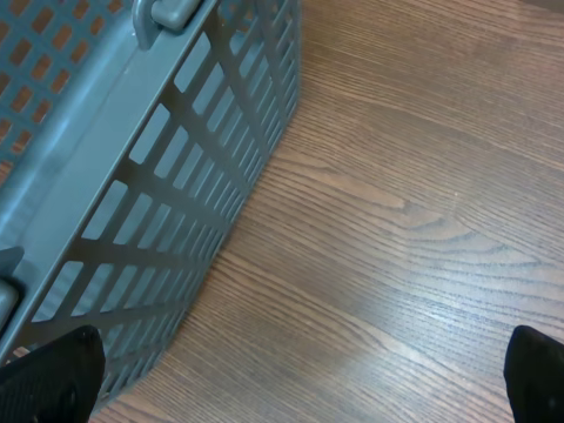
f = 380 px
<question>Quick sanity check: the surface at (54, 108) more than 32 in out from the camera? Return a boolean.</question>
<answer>false</answer>
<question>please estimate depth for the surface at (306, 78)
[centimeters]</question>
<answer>about 42 cm</answer>
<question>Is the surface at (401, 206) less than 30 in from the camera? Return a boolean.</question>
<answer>true</answer>
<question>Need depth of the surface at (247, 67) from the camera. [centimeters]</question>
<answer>about 22 cm</answer>
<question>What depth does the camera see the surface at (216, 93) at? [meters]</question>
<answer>about 0.20 m</answer>
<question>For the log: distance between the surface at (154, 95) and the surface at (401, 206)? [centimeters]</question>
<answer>about 29 cm</answer>
